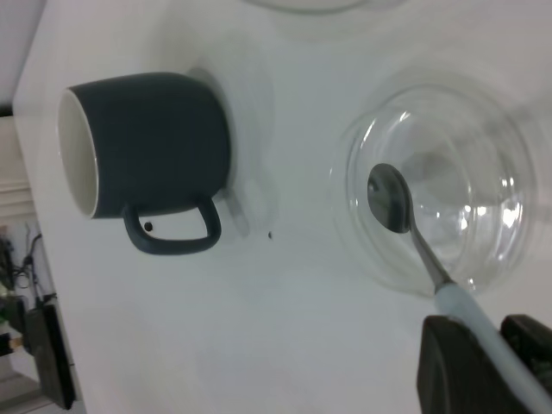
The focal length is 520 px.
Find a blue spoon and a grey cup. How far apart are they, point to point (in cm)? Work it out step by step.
Blue spoon: pixel (413, 237), depth ≈ 22.6 cm
Grey cup: pixel (147, 143), depth ≈ 30.6 cm
Difference across the image ≈ 14.3 cm
Depth difference = 30.6 - 22.6 = 8.0 cm
Total distance = √(difference across the image² + depth difference²) = √(14.3² + 8.0²) = 16.4 cm
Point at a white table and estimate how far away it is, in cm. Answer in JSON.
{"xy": [258, 345], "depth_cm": 36.5}
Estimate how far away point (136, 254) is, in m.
0.530
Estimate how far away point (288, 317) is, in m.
0.327
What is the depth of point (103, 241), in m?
0.613
